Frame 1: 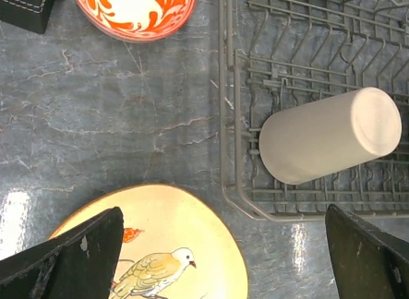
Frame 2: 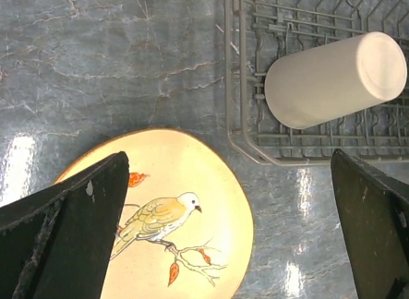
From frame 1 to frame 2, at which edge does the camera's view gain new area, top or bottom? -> bottom
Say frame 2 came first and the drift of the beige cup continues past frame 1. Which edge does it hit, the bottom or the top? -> the bottom
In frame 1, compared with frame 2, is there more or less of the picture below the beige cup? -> less
